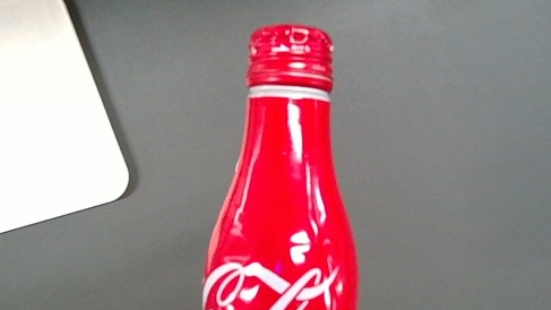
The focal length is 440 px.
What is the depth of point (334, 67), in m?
0.529
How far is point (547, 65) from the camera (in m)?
0.539
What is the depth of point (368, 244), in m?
0.582
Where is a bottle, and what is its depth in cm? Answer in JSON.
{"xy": [280, 284], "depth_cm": 12.3}
